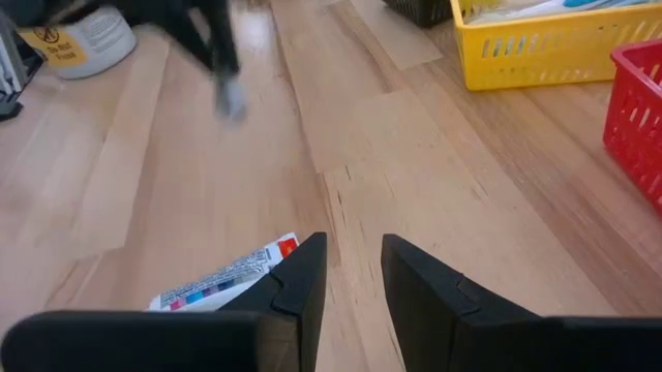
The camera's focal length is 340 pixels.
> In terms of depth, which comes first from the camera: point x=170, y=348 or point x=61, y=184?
point x=170, y=348
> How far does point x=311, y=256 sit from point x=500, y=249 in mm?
about 130 mm
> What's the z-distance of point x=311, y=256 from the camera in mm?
about 84 mm
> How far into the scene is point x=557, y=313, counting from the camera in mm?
about 150 mm
